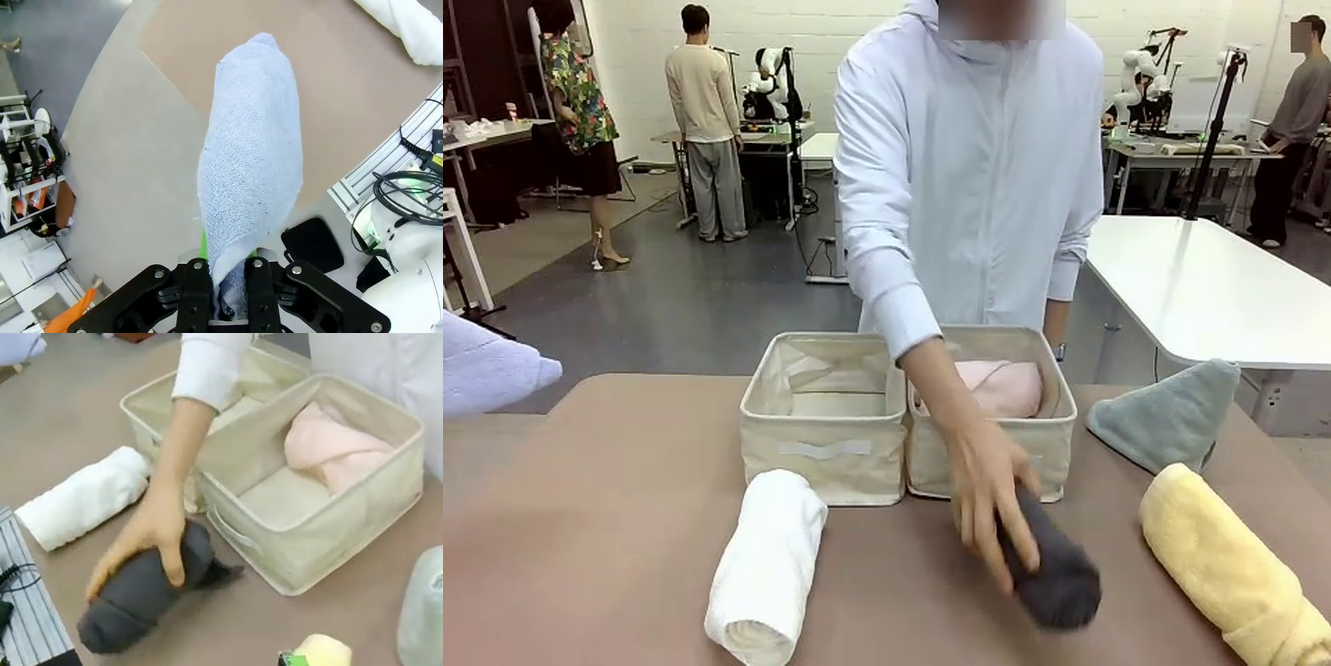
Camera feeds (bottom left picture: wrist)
Which object, the point at (417, 616) or the point at (130, 489), has more distance to the camera? -> point at (130, 489)
What distance is the point at (61, 352) from the camera at? Report lengths in millimetres. Leave out the unit. -> 3605
Estimate depth: the point at (240, 337). Report lengths in millimetres. Leave out the unit. -> 631
